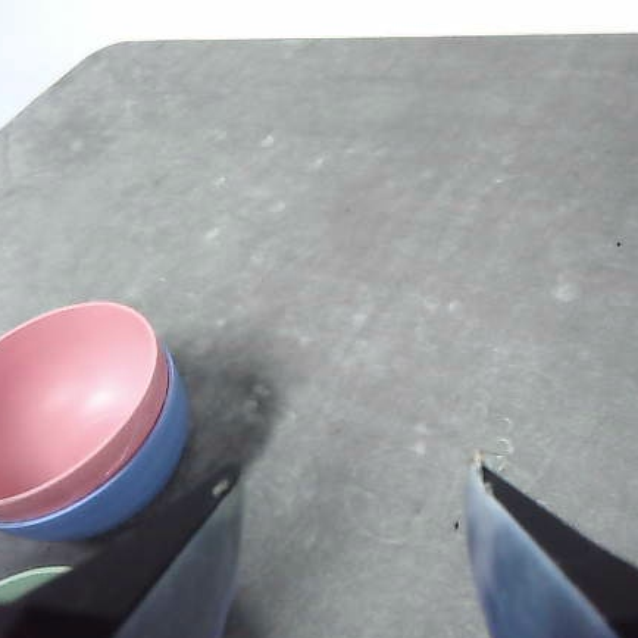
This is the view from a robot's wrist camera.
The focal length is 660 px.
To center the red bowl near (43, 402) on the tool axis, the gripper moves 0.212 m left and 0.125 m down.
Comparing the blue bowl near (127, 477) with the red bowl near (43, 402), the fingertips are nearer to the blue bowl.
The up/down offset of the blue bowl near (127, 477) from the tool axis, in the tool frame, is 0.122 m down.
